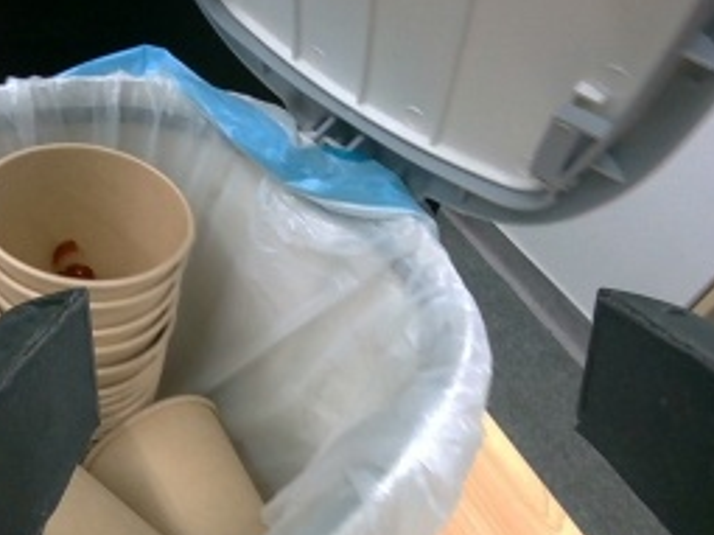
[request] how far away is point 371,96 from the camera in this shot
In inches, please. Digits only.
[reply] 8.9
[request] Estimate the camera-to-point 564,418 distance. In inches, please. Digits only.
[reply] 55.9
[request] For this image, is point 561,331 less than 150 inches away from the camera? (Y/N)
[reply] Y
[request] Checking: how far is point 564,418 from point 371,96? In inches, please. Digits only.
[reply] 52.8
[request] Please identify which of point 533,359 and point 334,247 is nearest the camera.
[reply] point 334,247
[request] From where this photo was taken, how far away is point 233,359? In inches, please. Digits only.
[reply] 11.3
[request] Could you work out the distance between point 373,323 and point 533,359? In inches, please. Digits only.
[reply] 54.7
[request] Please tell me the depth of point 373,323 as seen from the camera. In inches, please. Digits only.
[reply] 9.1
